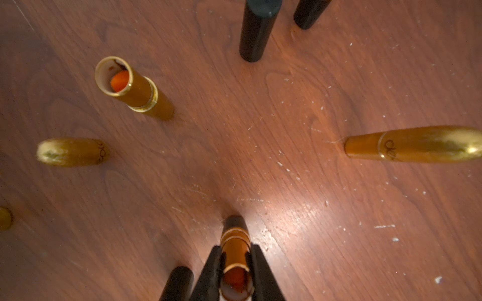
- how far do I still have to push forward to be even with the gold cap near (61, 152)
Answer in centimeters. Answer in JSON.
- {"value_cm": 2.9}
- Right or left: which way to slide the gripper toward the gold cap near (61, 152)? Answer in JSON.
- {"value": "left"}
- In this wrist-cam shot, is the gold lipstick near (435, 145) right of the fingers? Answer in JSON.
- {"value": true}
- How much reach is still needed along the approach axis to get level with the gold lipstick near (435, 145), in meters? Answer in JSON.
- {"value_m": 0.017}
